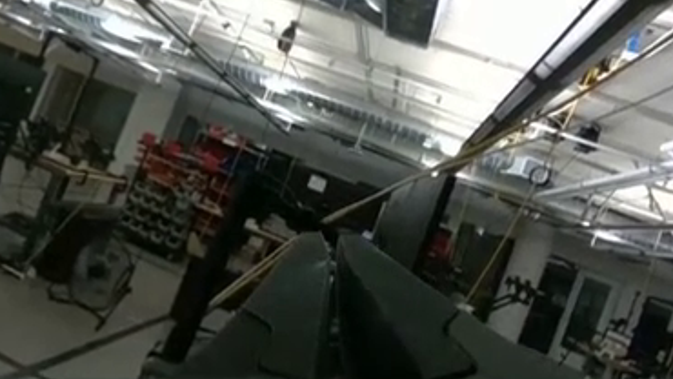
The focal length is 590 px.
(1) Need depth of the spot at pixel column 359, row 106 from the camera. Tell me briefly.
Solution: Depth: 4.96m.
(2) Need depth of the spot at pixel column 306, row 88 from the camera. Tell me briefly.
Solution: Depth: 4.90m.
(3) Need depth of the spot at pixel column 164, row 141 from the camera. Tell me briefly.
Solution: Depth: 4.73m.
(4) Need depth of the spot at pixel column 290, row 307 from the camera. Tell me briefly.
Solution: Depth: 0.08m.
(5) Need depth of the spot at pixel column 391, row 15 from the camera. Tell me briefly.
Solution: Depth: 3.49m.
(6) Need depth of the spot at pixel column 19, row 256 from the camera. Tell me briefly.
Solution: Depth: 3.81m.
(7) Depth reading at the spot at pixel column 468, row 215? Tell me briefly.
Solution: Estimated at 4.88m.
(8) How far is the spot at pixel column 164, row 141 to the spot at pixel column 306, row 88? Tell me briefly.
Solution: Estimated: 1.25m.
